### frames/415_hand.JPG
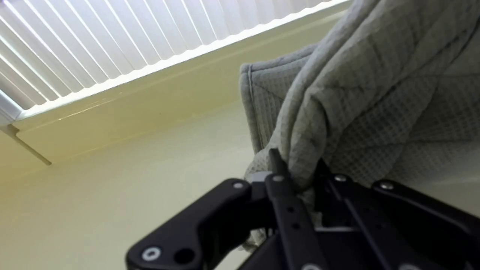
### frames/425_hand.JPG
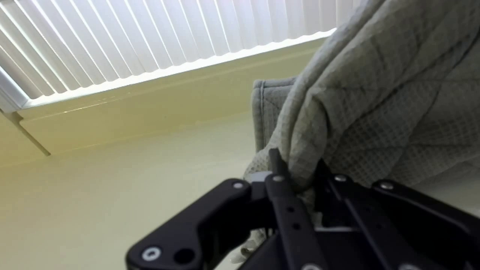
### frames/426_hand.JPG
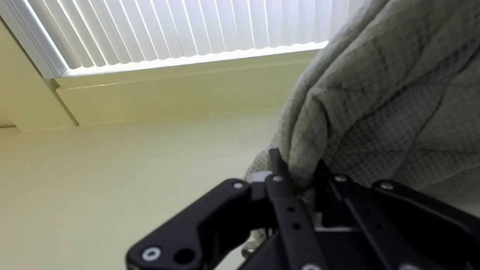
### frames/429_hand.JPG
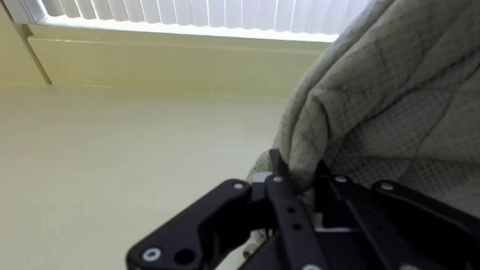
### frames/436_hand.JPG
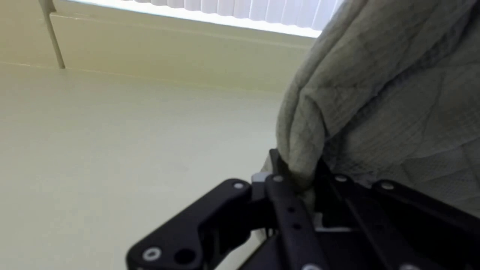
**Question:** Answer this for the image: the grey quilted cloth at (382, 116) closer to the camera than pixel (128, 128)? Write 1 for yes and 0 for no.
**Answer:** 1

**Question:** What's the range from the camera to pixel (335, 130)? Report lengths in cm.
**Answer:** 13.2 cm

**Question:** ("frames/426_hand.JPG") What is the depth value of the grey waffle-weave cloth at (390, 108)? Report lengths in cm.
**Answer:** 14.1 cm

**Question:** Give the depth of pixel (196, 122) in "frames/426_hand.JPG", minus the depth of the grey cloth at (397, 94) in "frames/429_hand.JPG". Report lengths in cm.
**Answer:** 31.5 cm

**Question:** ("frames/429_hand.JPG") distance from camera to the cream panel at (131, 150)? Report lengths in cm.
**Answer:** 33.7 cm

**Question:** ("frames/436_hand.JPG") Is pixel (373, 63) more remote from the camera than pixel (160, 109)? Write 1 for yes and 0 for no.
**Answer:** 0

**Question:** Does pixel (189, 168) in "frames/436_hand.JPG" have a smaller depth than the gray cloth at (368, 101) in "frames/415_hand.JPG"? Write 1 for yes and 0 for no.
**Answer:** 0

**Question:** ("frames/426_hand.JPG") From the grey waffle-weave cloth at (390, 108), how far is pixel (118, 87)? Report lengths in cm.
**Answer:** 41.0 cm

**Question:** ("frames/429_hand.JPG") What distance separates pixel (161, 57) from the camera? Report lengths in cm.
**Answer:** 38.1 cm

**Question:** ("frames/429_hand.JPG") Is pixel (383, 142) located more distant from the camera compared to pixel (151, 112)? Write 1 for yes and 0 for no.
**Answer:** 0

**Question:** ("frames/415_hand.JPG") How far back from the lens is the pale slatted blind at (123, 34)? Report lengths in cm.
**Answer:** 35.9 cm

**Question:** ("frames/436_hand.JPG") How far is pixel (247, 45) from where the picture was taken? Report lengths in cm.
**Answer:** 37.1 cm

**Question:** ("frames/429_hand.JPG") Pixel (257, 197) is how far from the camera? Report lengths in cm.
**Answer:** 12.1 cm

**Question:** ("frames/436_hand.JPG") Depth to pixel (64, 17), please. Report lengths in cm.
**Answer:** 33.9 cm

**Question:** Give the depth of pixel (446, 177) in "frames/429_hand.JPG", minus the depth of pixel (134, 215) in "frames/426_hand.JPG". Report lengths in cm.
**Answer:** -17.6 cm

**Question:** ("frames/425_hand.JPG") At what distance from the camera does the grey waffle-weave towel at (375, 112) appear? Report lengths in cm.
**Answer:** 14.5 cm

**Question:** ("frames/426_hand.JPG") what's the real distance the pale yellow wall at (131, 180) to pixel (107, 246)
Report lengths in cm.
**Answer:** 9.5 cm

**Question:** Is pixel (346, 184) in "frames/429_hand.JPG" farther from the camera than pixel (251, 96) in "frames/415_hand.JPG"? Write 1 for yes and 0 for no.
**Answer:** 0

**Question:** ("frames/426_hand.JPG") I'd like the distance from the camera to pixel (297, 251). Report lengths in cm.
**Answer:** 7.5 cm

